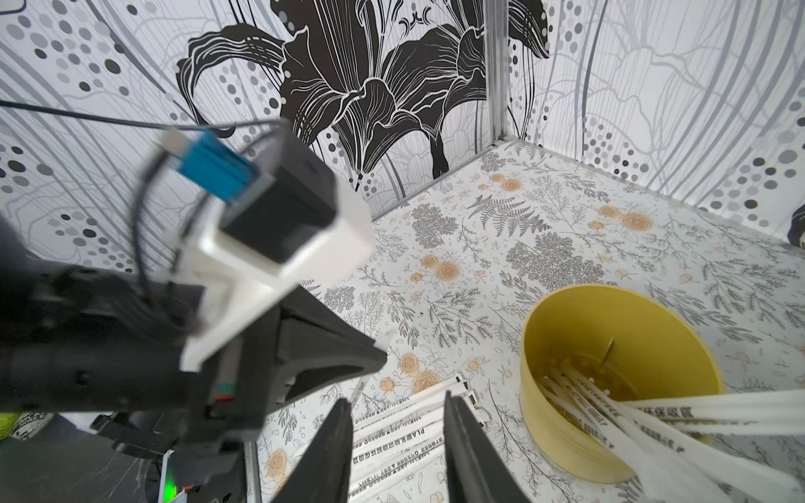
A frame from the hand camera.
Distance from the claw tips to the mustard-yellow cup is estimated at 24.6 cm.
